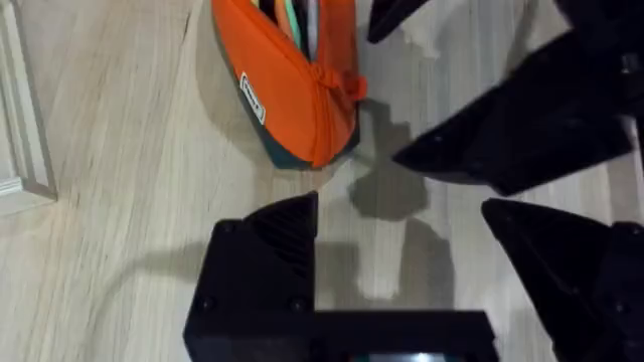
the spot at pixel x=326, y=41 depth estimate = 256 mm
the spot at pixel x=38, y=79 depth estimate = 304 mm
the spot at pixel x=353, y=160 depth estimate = 327 mm
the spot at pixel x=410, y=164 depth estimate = 211 mm
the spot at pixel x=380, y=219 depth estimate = 317 mm
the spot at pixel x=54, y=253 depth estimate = 274 mm
